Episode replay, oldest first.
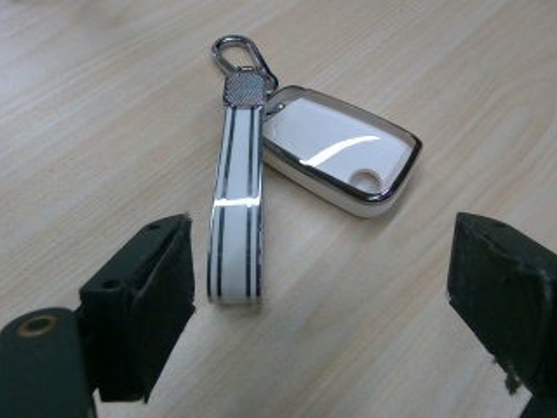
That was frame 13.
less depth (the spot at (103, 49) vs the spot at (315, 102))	the spot at (315, 102)
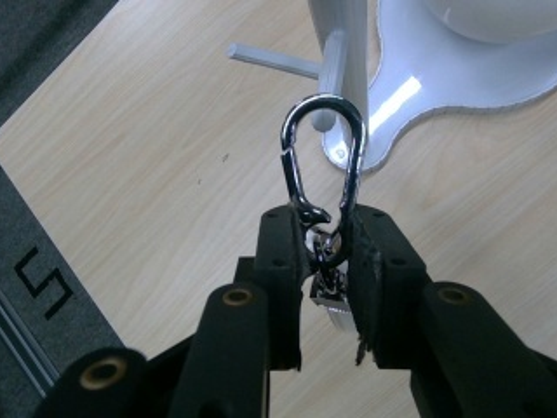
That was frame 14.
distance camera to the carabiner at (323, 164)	32.9 centimetres
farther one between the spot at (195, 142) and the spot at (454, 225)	the spot at (195, 142)
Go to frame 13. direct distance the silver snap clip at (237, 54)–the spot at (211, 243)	10.8 centimetres
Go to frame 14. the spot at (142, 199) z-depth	36.8 centimetres
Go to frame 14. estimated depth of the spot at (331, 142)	31.6 centimetres
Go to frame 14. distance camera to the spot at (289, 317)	7.5 centimetres
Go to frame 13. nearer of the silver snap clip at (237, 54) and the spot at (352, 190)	the spot at (352, 190)
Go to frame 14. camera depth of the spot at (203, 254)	34.8 centimetres
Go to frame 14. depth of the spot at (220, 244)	34.5 centimetres
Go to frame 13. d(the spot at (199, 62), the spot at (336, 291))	12.8 centimetres
